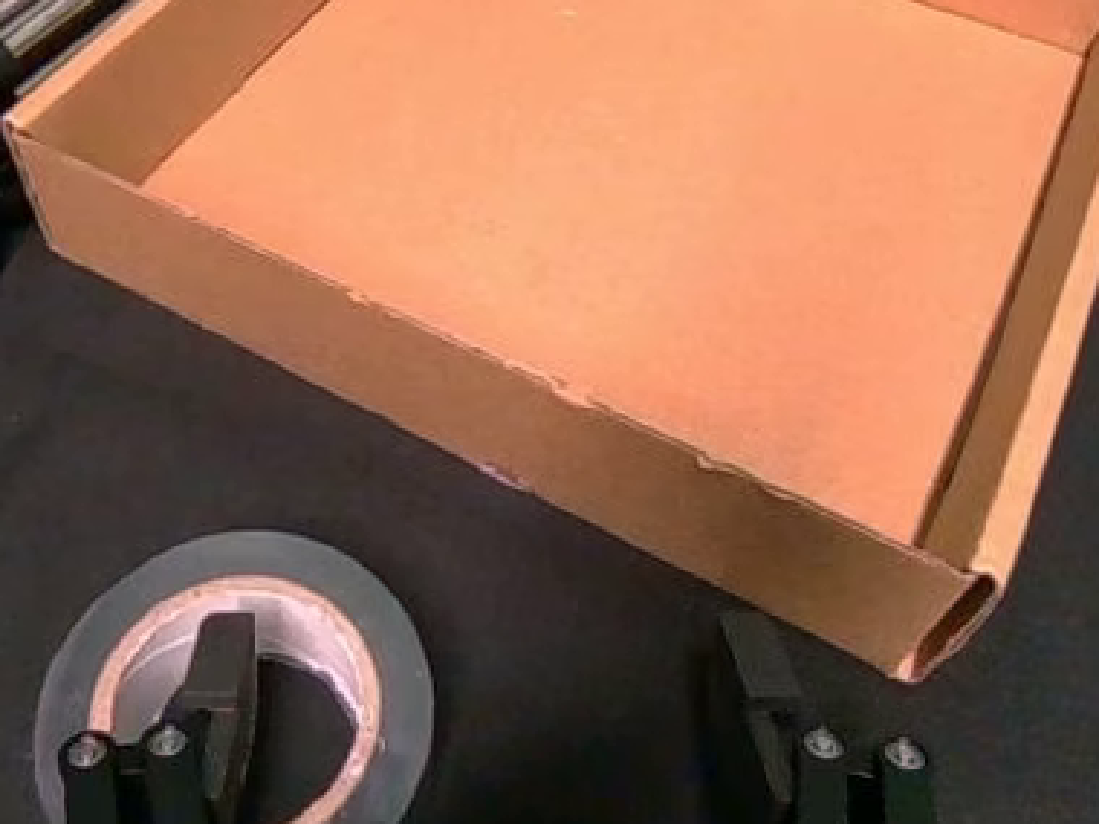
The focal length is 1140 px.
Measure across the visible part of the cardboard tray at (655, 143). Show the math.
Actual span ≈ 20.3 cm
Edges: (103, 31), (1085, 318)
Span in the image = √((1085 - 103)² + (318 - 31)²) = 1023 px
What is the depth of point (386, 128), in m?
0.285
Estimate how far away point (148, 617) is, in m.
0.189
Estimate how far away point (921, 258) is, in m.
0.260
